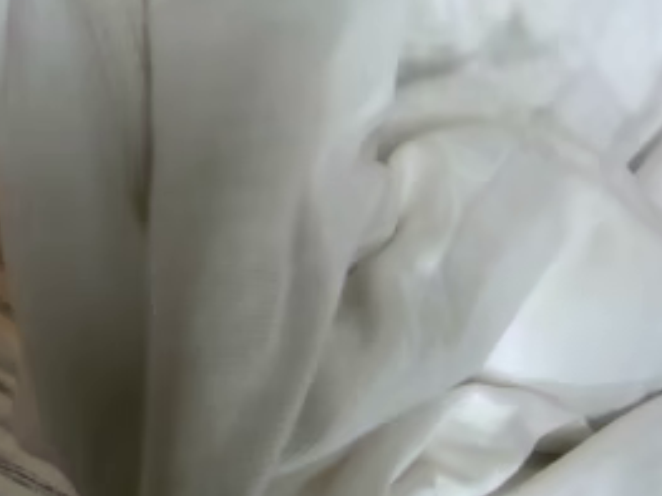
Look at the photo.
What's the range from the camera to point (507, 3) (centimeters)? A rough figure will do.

18

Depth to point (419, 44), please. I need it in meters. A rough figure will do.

0.17

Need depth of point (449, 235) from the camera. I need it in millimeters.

188

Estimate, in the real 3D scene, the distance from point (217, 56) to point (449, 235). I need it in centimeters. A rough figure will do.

7

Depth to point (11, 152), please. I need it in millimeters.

129

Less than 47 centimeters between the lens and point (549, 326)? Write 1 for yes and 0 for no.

1

